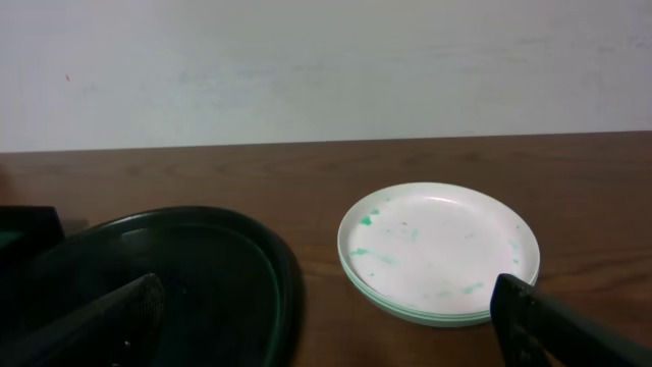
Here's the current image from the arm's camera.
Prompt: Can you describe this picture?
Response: A pale round plate or lid with green marks sits on a brown wooden surface beside a large dark round item, with a pale wall behind and dark gripper fingers at the lower edges.

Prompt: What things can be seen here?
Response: Pale round plate or lid, dark round item, wooden surface, pale wall, gripper fingers

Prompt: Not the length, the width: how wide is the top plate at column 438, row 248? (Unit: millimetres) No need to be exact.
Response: 178

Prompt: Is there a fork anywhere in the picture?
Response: No, there isn't

